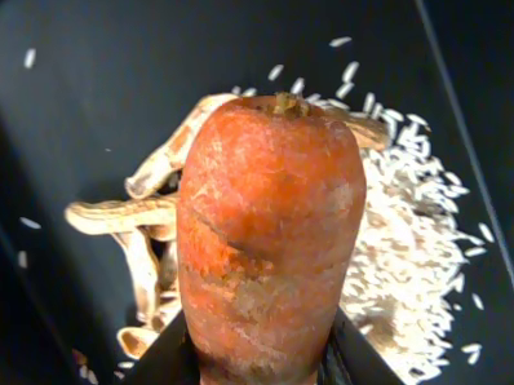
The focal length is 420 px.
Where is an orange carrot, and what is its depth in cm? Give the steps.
Position in the image: (266, 251)
Endpoints: (177, 249), (351, 249)
Size in pixels = 351 - 177 = 174 px
Real size ≈ 2.9 cm
Distance = focal length * real size / size in pixels = 420 * 2.9 / 174 = 7.0 cm
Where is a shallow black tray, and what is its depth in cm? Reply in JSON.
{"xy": [7, 110], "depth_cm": 14.5}
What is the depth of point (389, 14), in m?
0.139
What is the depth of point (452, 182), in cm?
14.8
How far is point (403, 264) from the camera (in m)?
0.150
